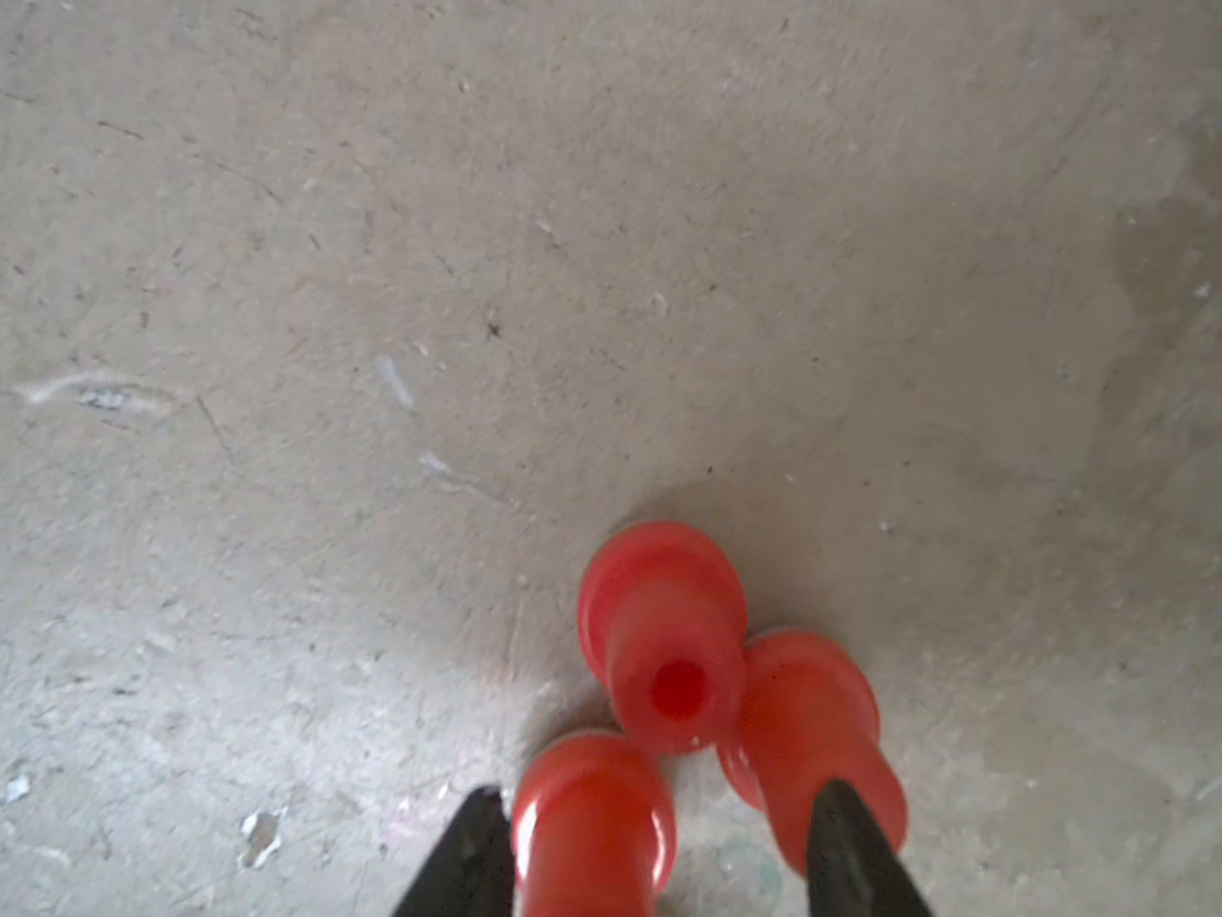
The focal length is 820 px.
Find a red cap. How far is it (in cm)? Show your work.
Pixel: (664, 607)
Endpoints: (663, 522), (663, 755)
Span in the image = 755 - 522 = 233 px
Actual span ≈ 3.3 cm
Distance = focal length · actual span / span in the image = 820 · 3.3 / 233 = 11.6 cm
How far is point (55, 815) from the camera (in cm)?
13.1
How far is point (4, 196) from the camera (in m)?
0.125
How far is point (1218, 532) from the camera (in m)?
0.145
